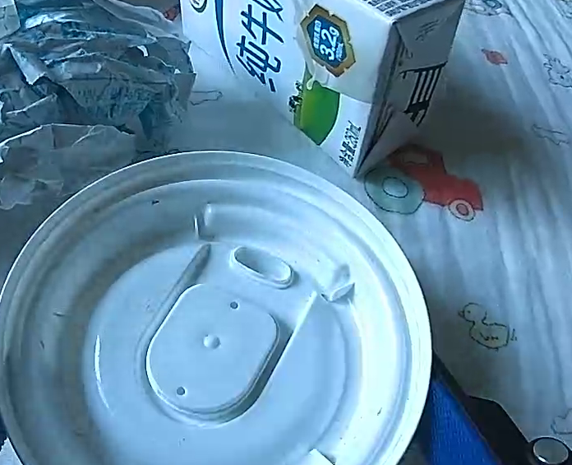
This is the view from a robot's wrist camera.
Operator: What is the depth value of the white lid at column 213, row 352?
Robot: 110 millimetres
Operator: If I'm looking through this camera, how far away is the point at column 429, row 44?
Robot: 145 millimetres
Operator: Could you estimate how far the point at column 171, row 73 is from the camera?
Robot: 154 millimetres
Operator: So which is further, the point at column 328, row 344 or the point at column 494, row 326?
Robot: the point at column 494, row 326
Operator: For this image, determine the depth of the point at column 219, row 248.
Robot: 125 millimetres
